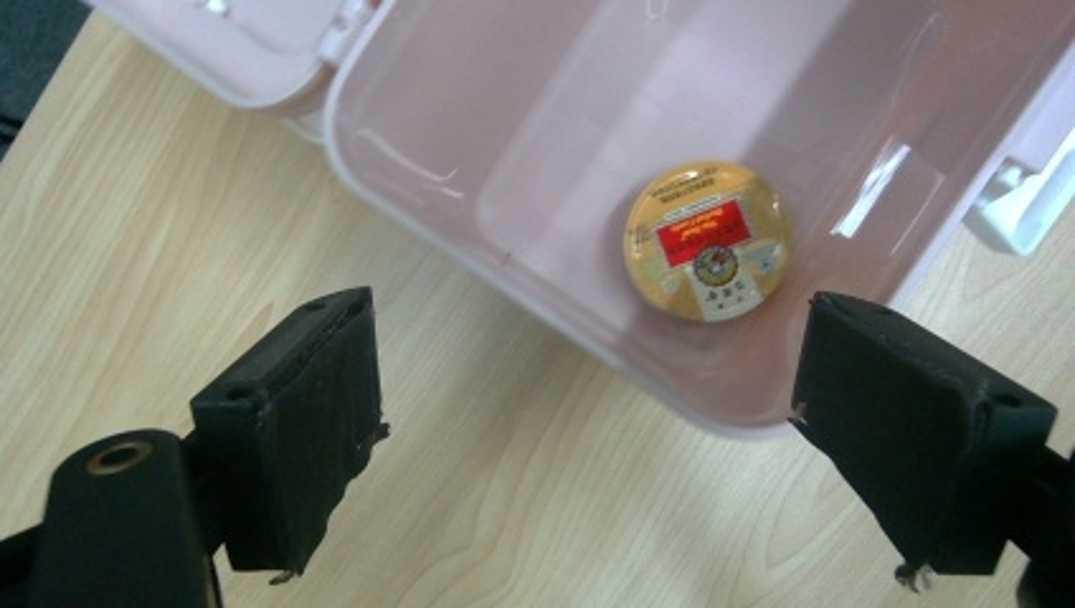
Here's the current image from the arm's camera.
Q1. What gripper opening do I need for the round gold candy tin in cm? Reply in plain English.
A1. A gripper closing on the round gold candy tin needs an opening of about 7.1 cm.

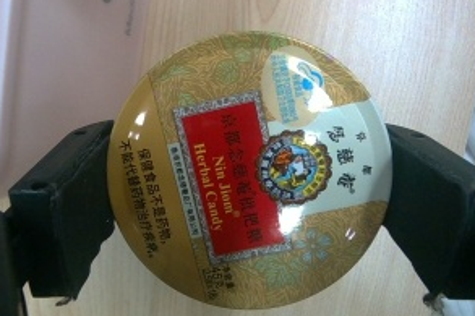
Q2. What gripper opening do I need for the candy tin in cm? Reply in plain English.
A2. A gripper closing on the candy tin needs an opening of about 6.9 cm.

